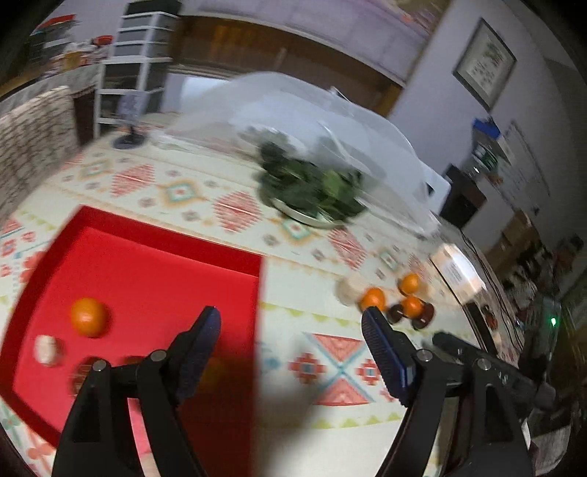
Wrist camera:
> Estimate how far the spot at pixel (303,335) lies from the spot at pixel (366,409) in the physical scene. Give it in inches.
4.3in
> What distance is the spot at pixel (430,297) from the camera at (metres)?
0.320m
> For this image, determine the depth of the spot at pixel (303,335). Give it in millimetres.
223mm
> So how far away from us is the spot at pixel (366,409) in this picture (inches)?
7.1in
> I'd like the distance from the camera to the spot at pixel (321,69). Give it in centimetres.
108.7cm
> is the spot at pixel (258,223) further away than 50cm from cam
no
